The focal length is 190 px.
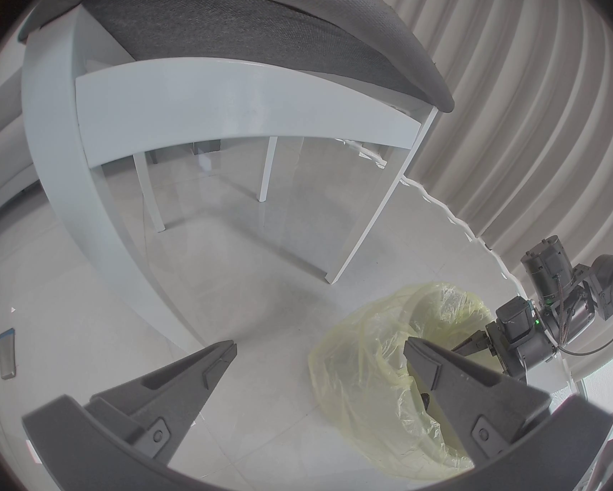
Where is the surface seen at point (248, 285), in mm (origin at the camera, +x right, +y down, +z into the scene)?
(-134, 91, 417)

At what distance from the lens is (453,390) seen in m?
0.046

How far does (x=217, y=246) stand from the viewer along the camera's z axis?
0.468 meters

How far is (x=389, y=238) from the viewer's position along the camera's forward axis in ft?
2.243

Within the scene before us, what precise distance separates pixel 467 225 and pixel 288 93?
1446mm

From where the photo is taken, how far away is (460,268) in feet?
2.269

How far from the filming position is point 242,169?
76.0 cm

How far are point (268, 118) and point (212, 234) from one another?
0.468 m

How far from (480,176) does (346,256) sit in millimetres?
1180

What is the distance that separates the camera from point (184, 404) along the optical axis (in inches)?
1.97

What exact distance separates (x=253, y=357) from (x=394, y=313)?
27.6 cm

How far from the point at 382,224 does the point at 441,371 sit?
2.432 feet

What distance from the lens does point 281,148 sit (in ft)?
3.400

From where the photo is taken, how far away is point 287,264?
1.596ft

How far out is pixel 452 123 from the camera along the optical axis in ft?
2.826

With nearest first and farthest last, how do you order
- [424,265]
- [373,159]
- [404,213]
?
1. [424,265]
2. [404,213]
3. [373,159]

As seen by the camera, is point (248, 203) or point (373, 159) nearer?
point (248, 203)

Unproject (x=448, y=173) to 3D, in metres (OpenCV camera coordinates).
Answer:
(0.922, -0.480, 0.987)

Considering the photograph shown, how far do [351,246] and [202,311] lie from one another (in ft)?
1.116

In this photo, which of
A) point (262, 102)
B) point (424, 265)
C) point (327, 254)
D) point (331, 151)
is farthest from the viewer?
point (331, 151)

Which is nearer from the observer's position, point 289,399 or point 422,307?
point 422,307

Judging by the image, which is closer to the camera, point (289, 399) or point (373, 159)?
point (289, 399)

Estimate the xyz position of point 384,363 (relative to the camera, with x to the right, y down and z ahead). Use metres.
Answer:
(0.064, 0.099, 0.131)
